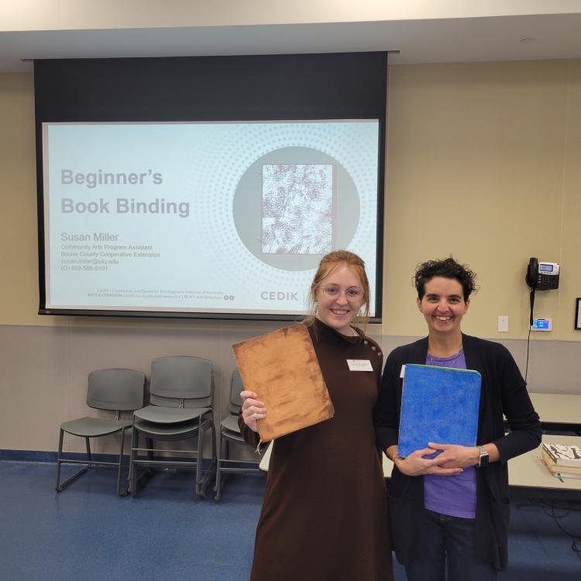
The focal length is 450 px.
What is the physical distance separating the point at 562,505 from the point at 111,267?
12.3 feet

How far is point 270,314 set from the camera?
11.6 feet

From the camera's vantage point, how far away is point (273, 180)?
11.4 feet

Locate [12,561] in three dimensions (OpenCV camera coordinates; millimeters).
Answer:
(-1599, 1555, 2596)

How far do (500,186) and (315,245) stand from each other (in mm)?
1483

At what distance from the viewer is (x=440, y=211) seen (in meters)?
3.53

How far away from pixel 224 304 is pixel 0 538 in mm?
2062

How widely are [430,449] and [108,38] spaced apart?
3.33 m

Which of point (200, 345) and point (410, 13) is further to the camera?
point (200, 345)

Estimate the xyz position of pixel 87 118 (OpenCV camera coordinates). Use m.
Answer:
(-1.59, -1.35, 3.54)

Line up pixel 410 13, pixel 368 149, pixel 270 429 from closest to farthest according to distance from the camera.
pixel 270 429, pixel 410 13, pixel 368 149

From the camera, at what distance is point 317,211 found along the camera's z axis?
3451 mm

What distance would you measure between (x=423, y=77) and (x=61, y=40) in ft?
8.73

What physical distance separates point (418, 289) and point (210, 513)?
2477 mm

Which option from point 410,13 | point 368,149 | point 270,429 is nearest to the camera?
point 270,429

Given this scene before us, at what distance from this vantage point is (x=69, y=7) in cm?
302

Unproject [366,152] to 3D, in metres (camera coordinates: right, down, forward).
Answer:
(0.57, -1.03, 3.37)

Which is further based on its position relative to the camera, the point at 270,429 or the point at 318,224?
the point at 318,224

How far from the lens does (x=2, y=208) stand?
12.6ft

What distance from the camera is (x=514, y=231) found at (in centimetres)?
347

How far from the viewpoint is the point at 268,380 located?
1291 mm

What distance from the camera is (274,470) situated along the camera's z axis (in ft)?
4.37

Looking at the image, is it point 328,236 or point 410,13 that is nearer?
point 410,13
